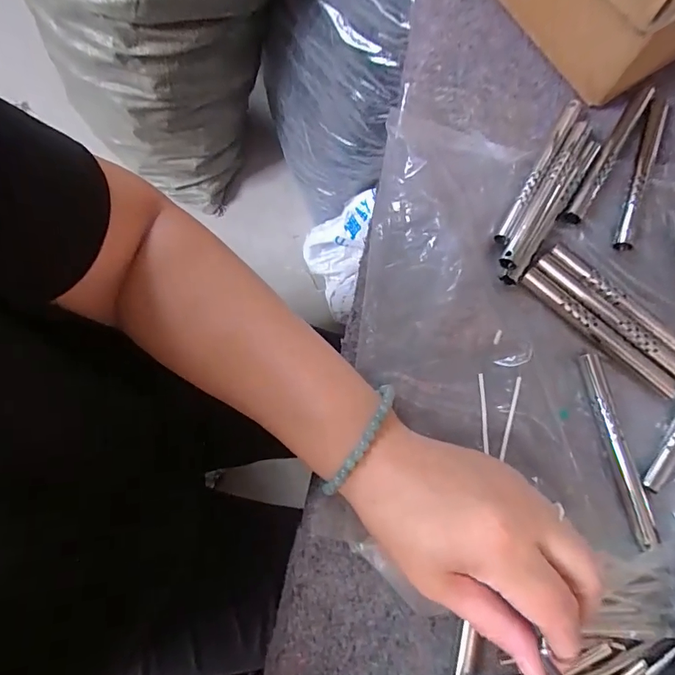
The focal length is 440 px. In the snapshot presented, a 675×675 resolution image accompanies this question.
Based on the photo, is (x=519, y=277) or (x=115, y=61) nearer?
(x=519, y=277)

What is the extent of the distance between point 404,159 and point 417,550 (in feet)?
0.688

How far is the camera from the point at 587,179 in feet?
0.917

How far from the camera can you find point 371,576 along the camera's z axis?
0.243 metres

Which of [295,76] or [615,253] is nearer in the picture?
[615,253]

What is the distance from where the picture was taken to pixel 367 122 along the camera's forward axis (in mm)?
619

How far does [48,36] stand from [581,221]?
2.532 feet

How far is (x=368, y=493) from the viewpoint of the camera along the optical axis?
20.6cm

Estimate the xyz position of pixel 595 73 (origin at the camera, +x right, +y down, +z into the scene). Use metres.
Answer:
(0.159, -0.163, 0.272)

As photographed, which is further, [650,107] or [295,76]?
[295,76]

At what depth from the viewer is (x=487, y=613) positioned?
0.191 metres

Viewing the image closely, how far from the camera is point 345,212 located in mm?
814

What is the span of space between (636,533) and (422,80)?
0.309 m

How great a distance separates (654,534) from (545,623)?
113 mm

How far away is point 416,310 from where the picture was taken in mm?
270

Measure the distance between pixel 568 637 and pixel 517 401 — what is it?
112 mm

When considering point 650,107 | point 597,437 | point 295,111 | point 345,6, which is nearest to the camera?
point 597,437

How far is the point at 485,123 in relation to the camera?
296 millimetres

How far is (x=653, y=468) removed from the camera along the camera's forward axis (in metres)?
0.251

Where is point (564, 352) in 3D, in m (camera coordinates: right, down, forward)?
(0.139, 0.009, 0.270)

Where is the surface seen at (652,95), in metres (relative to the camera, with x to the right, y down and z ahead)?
(0.211, -0.161, 0.295)

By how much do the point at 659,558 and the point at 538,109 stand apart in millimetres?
284

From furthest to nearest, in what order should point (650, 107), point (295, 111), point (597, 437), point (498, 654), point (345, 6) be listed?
point (295, 111), point (345, 6), point (650, 107), point (597, 437), point (498, 654)
